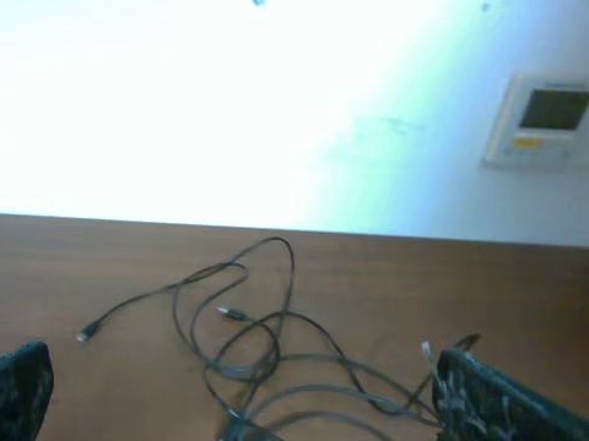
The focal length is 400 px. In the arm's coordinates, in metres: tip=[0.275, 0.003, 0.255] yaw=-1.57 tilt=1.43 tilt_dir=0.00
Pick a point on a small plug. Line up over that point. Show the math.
Small plug: pixel (232, 314)
Spot straight below the gripper: below the picture
Gap right in the picture ≈ -0.011 m
Gap up in the picture ≈ 0.282 m
Picture right, in the arm's axes = (cos(yaw), sin(yaw)) = (cos(-1.57), sin(-1.57)) = (0.001, -1.000)
Picture up, in the arm's axes = (-sin(yaw), cos(yaw)) = (1.000, 0.001)
Move = gap right × picture right + gap up × picture up = -0.011 × (0.001, -1.000) + 0.282 × (1.000, 0.001) = (0.282, 0.011) m
Goal = tip + move = (0.275, 0.003) + (0.282, 0.011) = (0.557, 0.014) m
Length of the move = √(0.282² + 0.011²) = 0.282 m
Lined up before the move (within 0.02 m)? 0.282 ≥ 0.02, so no
